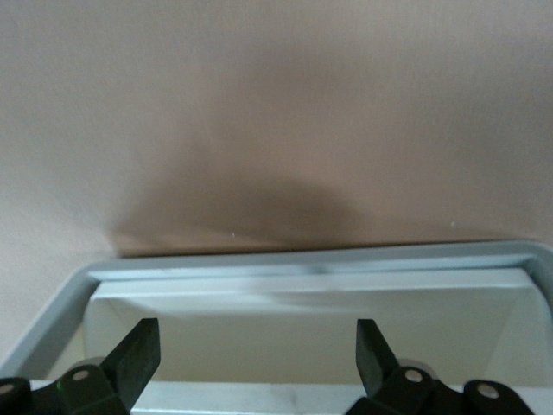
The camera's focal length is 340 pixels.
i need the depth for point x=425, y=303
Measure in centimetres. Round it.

approximately 19 cm

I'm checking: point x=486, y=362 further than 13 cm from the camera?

yes

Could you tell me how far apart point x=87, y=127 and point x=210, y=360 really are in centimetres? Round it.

approximately 18 cm

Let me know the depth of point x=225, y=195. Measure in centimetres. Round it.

approximately 19 cm

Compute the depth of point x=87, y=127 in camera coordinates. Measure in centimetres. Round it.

approximately 17 cm

